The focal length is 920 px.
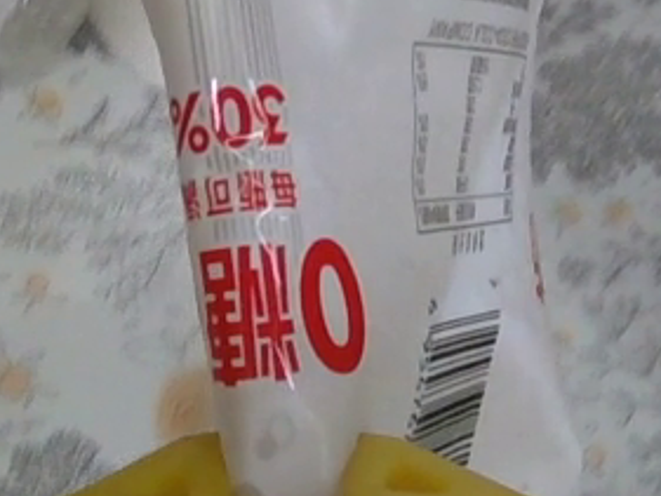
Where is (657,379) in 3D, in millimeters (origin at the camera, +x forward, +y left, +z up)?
(452, -154, -61)

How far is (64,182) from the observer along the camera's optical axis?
1.325 ft

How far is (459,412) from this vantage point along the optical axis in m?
0.115

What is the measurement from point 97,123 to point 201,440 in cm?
35.2

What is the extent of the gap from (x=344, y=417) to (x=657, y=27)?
54.0 cm

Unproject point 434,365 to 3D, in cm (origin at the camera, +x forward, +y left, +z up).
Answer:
(11.0, -1.2, -1.3)

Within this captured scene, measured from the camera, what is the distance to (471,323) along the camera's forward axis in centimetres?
11.4

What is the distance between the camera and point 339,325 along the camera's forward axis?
93 mm

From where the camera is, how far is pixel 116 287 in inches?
15.35

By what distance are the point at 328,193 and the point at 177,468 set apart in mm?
31

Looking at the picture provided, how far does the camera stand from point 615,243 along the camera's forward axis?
1.578 ft

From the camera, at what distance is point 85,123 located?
0.420m

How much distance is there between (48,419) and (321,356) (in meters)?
0.296

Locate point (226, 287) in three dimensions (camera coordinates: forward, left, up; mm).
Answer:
(85, 10, -4)

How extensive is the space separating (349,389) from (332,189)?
2.0 centimetres

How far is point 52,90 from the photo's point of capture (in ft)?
1.386

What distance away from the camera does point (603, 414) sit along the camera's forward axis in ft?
1.424

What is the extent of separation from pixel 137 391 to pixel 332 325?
0.297 metres
